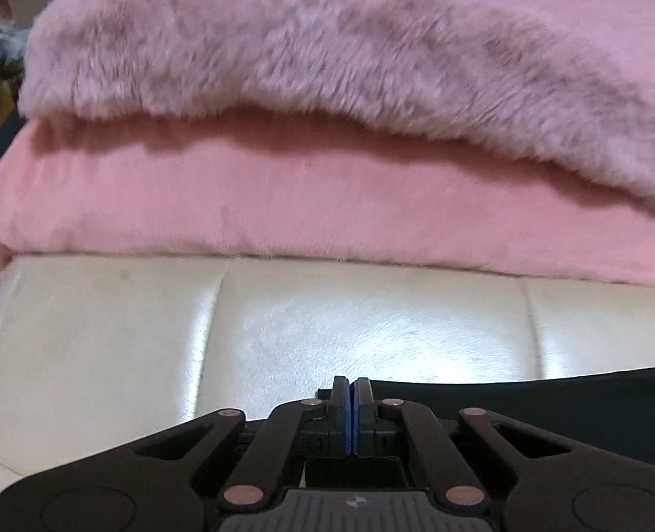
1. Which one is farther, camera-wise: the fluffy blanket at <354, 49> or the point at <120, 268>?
the point at <120, 268>
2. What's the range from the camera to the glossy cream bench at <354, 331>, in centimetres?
19.6 centimetres
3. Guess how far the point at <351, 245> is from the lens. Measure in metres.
0.219 metres
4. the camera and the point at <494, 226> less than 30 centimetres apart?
yes
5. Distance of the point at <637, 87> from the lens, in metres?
0.162 metres
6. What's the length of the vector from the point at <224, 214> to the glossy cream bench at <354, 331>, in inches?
4.0 inches
